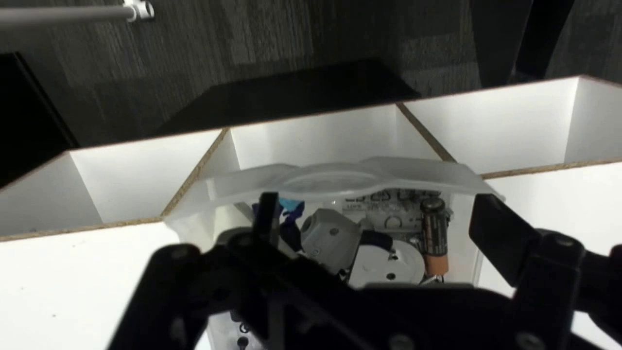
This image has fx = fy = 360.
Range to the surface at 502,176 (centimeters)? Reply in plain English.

It's about 33.2 cm away.

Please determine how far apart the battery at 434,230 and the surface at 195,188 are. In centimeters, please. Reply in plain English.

Somewhere around 13.7 cm.

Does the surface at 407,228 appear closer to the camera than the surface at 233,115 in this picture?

yes

